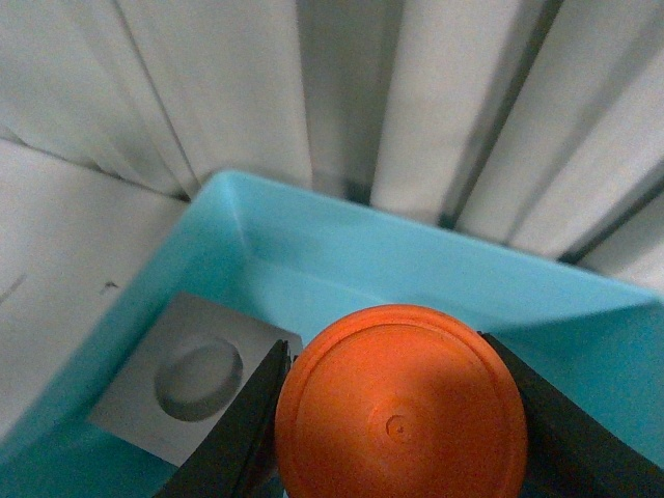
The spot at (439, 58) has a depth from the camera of 19.3 centimeters.
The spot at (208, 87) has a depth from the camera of 27.5 centimeters.
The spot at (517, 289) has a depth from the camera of 29.2 centimeters.
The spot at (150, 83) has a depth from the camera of 29.7 centimeters.
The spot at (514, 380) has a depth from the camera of 7.8 centimeters.
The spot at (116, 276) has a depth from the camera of 39.0 centimeters.
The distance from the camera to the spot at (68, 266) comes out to 39.8 centimeters.
